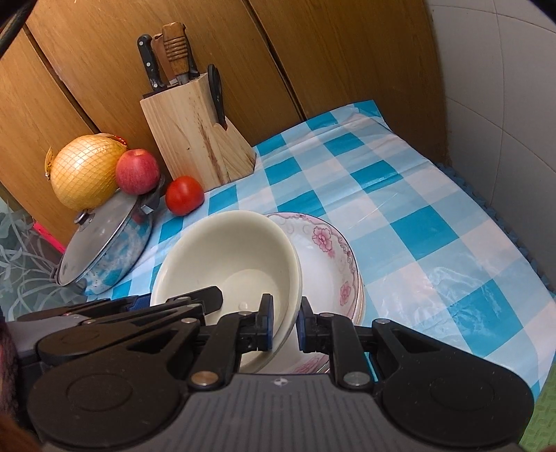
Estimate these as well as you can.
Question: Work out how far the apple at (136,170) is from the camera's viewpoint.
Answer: ~35.9 cm

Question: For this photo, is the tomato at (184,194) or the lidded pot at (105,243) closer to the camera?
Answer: the lidded pot

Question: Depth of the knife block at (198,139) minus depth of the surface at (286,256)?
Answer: ~24.8 cm

